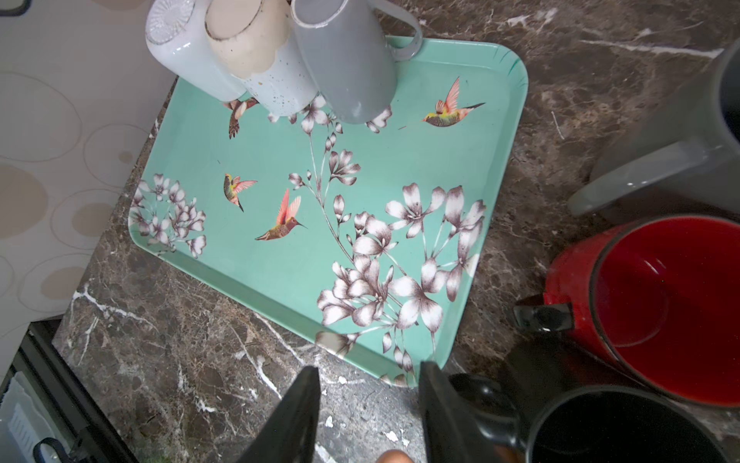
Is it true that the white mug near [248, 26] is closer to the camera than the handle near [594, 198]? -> no
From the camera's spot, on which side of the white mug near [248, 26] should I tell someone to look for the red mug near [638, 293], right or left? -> right
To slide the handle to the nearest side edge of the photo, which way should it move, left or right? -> right
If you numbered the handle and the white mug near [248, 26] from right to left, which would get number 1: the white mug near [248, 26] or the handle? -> the handle
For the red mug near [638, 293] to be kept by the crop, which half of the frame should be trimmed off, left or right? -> left
